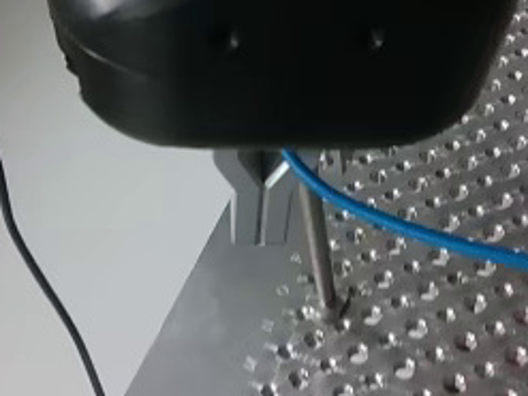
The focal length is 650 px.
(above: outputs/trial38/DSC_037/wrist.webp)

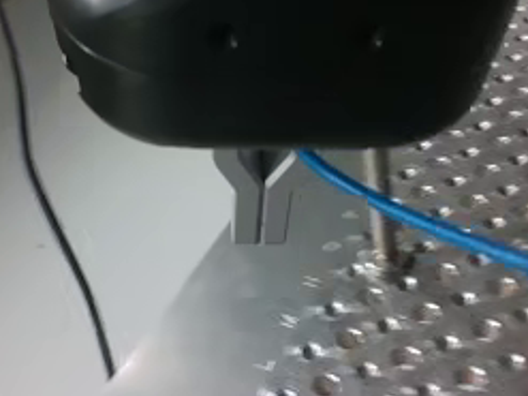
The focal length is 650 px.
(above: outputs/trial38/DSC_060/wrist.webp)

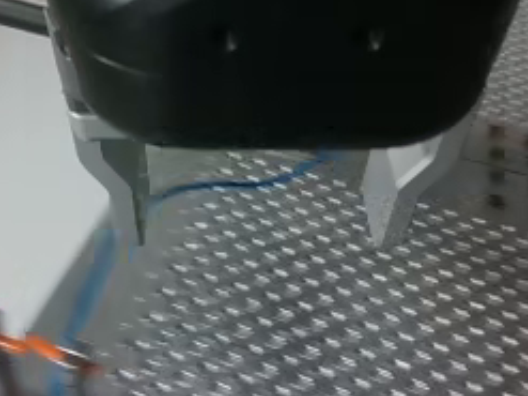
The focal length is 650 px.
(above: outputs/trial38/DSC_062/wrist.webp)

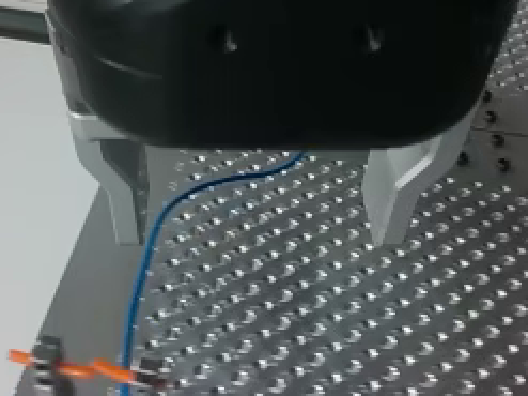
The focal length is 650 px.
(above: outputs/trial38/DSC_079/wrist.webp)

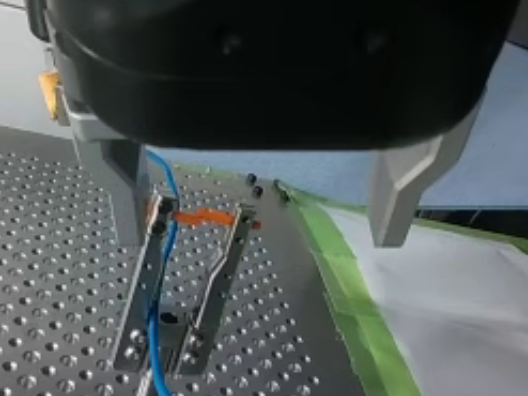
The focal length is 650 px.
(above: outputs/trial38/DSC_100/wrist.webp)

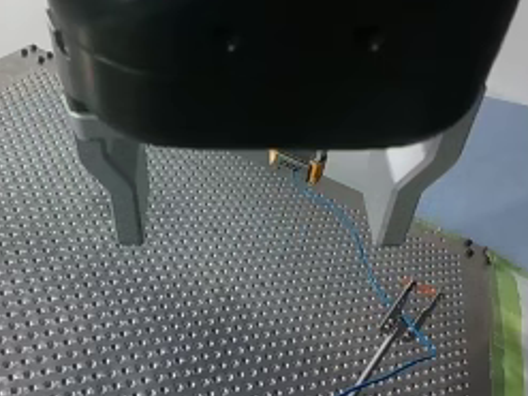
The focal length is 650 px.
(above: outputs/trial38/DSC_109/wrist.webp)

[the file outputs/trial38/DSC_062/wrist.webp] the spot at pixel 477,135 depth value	54.7 cm
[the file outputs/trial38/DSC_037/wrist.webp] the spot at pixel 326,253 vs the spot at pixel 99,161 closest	the spot at pixel 326,253
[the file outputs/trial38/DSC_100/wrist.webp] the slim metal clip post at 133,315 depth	19.9 cm
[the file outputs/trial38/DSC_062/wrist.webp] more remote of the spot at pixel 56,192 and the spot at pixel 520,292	the spot at pixel 56,192
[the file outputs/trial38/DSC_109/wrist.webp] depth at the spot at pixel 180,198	85.5 cm
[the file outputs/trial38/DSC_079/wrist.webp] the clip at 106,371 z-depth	16.2 cm
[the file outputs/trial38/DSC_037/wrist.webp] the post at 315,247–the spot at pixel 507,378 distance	9.4 cm
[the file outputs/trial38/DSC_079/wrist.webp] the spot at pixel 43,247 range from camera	129.8 cm
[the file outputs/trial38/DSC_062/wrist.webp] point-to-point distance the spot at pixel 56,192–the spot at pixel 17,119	28.3 cm
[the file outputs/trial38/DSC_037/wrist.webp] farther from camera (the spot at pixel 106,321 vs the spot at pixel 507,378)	the spot at pixel 106,321
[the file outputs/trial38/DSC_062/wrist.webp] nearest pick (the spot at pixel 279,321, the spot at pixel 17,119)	the spot at pixel 279,321
